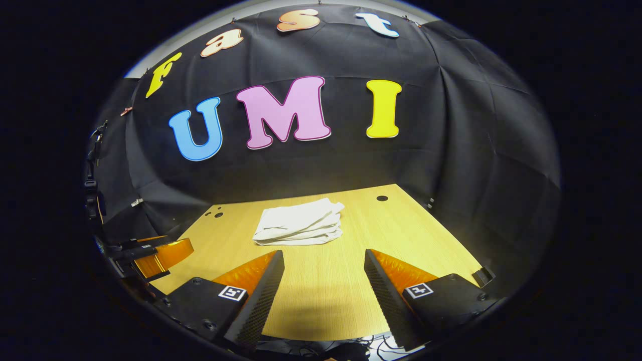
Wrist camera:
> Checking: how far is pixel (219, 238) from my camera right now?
~53.1 cm
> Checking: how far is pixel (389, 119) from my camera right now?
~59.8 cm
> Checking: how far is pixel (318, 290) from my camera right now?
~31.9 cm
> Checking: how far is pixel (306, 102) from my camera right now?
~53.6 cm
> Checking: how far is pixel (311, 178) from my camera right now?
~74.9 cm
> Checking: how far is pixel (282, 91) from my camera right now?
~50.0 cm
